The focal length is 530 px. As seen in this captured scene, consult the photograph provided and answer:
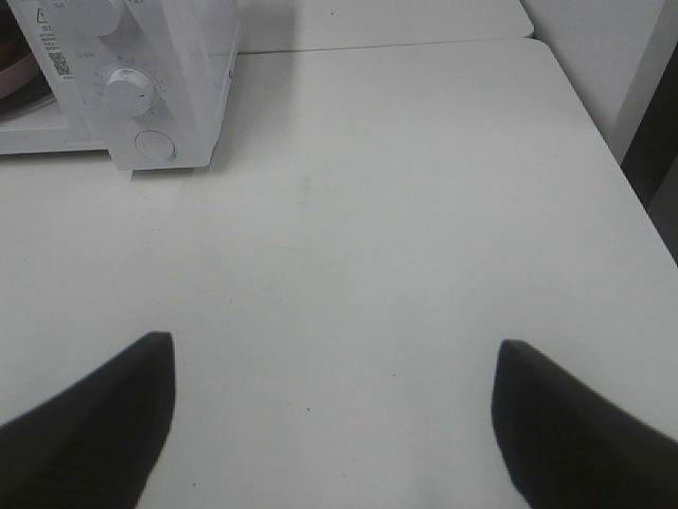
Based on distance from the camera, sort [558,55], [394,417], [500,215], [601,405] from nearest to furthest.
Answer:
1. [601,405]
2. [394,417]
3. [500,215]
4. [558,55]

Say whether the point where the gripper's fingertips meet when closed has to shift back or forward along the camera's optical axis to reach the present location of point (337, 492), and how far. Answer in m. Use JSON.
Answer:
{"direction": "forward", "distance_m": 0.205}

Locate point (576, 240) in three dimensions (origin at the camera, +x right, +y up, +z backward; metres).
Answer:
(0.201, -0.005, -0.451)

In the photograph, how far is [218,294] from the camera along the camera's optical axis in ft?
1.42

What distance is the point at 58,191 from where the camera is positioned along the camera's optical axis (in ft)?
1.75

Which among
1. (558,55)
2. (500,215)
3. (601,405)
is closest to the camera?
(601,405)

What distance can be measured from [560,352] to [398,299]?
0.12m

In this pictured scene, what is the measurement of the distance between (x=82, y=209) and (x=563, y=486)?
0.51 meters

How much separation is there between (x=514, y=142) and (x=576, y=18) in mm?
193

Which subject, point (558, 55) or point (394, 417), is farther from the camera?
point (558, 55)

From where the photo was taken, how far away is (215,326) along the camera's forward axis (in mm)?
414

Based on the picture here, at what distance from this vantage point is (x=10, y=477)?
2.45 inches

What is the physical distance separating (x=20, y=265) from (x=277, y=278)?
231mm

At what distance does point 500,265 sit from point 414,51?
1.151 ft

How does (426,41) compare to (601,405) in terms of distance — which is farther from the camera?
(426,41)

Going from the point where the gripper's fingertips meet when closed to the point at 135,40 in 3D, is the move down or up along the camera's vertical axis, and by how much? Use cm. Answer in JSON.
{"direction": "up", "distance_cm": 18.6}

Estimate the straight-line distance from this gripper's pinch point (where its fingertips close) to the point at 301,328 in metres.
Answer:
0.29

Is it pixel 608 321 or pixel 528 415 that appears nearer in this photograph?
pixel 528 415

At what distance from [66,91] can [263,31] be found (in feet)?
1.08

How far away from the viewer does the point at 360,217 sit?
483 millimetres

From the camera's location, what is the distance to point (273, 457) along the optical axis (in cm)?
34.3

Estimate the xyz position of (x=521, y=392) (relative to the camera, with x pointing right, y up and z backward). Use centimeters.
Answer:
(3.7, -3.2, -10.7)

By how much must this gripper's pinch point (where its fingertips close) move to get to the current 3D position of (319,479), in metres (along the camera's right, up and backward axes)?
(-0.012, -0.121, -0.211)

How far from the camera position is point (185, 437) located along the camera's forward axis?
0.36 m

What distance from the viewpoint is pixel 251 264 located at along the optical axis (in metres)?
0.45

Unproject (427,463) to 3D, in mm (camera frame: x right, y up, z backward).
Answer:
(55, -144, -334)

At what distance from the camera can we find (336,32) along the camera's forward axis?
0.72m
